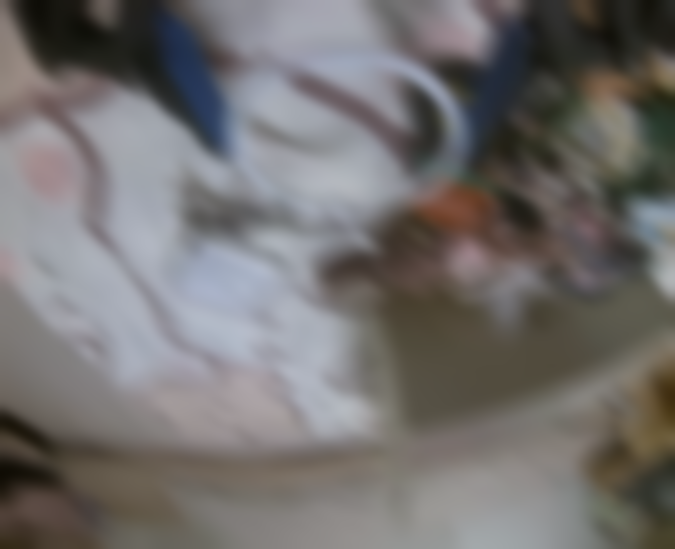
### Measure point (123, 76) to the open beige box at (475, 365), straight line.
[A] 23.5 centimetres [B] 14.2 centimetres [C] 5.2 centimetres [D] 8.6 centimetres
A

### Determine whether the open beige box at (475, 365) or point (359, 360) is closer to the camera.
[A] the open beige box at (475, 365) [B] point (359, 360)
A

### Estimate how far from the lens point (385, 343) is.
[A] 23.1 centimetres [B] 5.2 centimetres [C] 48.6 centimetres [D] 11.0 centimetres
A

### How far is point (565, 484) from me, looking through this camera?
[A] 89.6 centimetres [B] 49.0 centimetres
A

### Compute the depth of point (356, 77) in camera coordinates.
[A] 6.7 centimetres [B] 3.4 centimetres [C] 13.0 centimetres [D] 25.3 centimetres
C

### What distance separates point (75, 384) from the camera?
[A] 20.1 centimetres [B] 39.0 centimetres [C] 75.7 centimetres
B

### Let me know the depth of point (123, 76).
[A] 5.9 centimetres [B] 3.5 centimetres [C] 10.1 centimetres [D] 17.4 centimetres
A

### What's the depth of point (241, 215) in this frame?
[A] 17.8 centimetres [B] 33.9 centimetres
A

